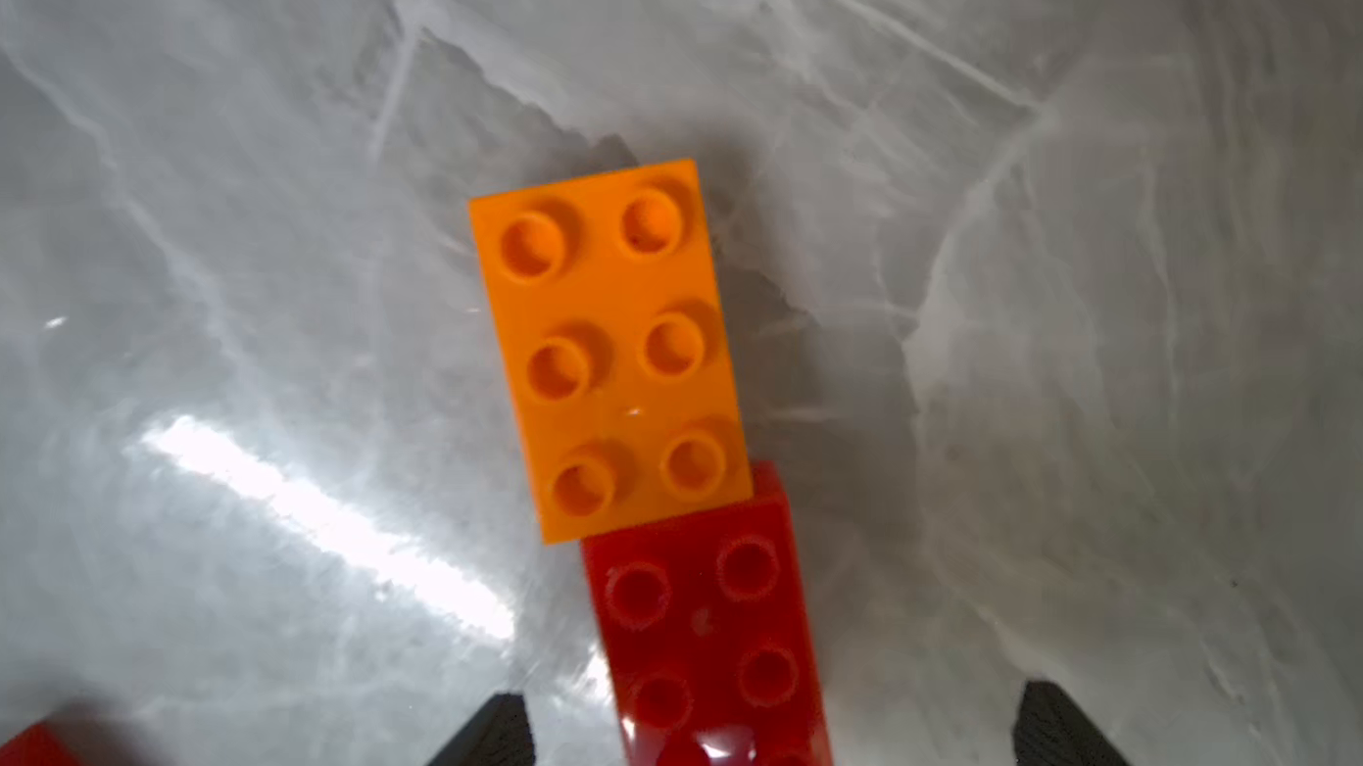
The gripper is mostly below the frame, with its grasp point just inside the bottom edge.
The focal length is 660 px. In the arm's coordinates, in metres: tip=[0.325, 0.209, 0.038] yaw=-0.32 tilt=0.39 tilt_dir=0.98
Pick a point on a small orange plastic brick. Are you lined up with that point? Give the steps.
Small orange plastic brick: pixel (593, 250)
Where the gripper would land: (755, 705)
Gap right in the picture ≈ -0.024 m
Gap up in the picture ≈ 0.065 m
Picture right, in the arm's axes = (cos(yaw), sin(yaw)) = (cos(-0.32), sin(-0.32)) = (0.949, -0.315)
Picture up, in the arm's axes = (-sin(yaw), cos(yaw)) = (0.315, 0.949)
Move = gap right × picture right + gap up × picture up = -0.024 × (0.949, -0.315) + 0.065 × (0.315, 0.949) = (-0.002, 0.069) m
New position = tip + move = (0.325, 0.209) + (-0.002, 0.069) = (0.323, 0.278) m
Length of the move = √((-0.002)² + 0.069²) = 0.069 m
Lined up (within 0.02 m)? 0.069 ≥ 0.02, so no
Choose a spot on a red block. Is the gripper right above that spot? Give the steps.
Red block: pixel (697, 593)
Where the gripper would land: (755, 705)
Gap right in the picture ≈ -0.009 m
Gap up in the picture ≈ 0.016 m
Picture right, in the arm's axes = (cos(yaw), sin(yaw)) = (cos(-0.32), sin(-0.32)) = (0.949, -0.315)
Picture up, in the arm's axes = (-sin(yaw), cos(yaw)) = (0.315, 0.949)
Move = gap right × picture right + gap up × picture up = -0.009 × (0.949, -0.315) + 0.016 × (0.315, 0.949) = (-0.004, 0.018) m
New position = tip + move = (0.325, 0.209) + (-0.004, 0.018) = (0.321, 0.227) m
Length of the move = √((-0.004)² + 0.018²) = 0.018 m
Lined up (within 0.02 m)? 0.018 < 0.02, so yes
